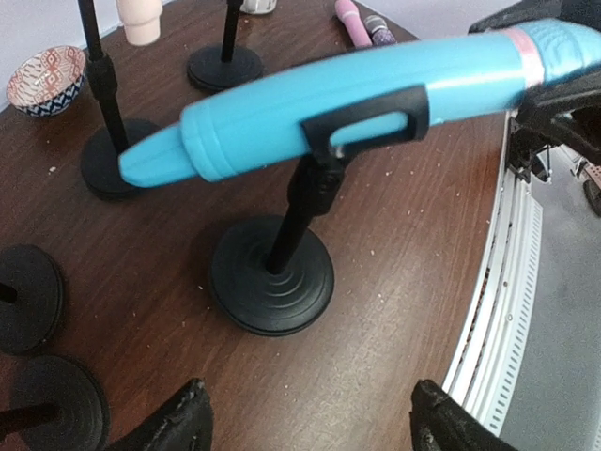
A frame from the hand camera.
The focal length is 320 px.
camera-nearest of the point at x=52, y=272 and the point at x=210, y=136 = the point at x=210, y=136
camera range to the point at x=528, y=38 = 86 millimeters
the point at x=497, y=401/the point at x=61, y=246 farther from lens = the point at x=497, y=401
the point at x=205, y=239 camera distance = 312 millimeters
